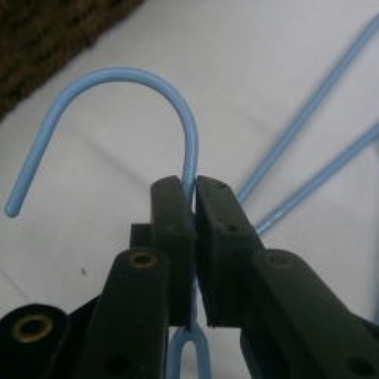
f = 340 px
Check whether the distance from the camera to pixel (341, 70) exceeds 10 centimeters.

yes

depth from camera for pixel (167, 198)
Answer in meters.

It's about 0.095 meters away.

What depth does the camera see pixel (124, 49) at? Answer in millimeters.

Close to 189 millimeters.

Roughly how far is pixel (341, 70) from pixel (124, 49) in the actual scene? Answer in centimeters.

Somewhere around 11.6 centimeters.

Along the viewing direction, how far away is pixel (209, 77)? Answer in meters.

The depth is 0.185 meters.

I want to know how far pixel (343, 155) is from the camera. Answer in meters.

Somewhere near 0.171 meters.

